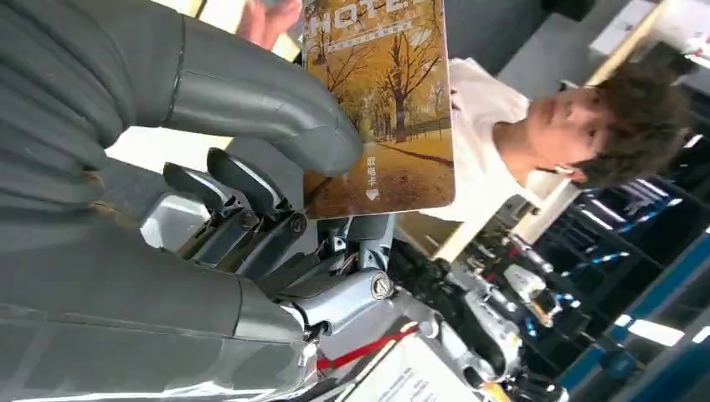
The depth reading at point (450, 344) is 5.2 feet.
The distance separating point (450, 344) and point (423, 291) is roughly 1.0 feet.
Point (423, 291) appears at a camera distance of 6.0 feet.
